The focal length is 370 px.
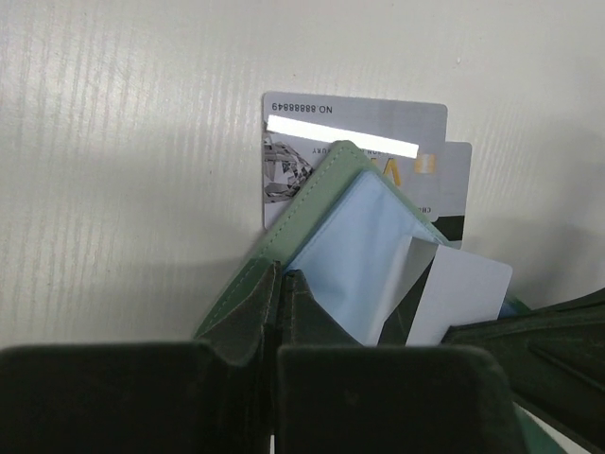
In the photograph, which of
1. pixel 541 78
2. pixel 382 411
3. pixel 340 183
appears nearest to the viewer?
pixel 382 411

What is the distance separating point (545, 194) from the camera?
0.199 meters

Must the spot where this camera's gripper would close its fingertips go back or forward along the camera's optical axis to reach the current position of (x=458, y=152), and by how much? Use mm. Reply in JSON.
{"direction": "forward", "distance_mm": 24}

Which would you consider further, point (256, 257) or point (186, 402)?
point (256, 257)

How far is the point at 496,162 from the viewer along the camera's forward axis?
0.599 ft

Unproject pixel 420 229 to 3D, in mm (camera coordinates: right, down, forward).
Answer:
(52, -1, 166)

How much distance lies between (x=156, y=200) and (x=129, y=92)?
0.120ft

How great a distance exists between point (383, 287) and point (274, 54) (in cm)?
10.5

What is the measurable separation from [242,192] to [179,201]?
0.023 m

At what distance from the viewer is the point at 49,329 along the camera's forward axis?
0.128 m

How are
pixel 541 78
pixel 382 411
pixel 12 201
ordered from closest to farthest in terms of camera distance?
pixel 382 411 < pixel 12 201 < pixel 541 78

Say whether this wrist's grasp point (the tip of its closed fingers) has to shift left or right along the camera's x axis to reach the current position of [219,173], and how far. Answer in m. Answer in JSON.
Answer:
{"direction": "left", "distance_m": 0.025}

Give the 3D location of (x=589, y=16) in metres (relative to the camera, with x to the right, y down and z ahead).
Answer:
(0.143, -0.108, 0.185)

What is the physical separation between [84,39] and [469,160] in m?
0.162

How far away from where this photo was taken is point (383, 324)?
16.8cm

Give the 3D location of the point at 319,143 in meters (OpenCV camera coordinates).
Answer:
(0.006, -0.035, 0.148)

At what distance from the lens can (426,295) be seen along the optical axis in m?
0.161

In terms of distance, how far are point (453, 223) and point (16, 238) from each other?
0.177 meters

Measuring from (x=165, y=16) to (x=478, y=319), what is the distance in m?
0.174

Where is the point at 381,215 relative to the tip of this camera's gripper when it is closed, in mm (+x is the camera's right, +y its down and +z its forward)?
(39, -26, 8)

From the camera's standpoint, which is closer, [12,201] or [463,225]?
[12,201]

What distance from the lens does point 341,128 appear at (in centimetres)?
15.0

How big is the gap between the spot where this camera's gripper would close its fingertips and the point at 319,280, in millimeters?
14

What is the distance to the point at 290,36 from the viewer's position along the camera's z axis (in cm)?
13.6

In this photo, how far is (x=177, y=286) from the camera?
0.459ft

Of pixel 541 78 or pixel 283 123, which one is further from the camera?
pixel 541 78

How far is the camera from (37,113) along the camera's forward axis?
0.374ft
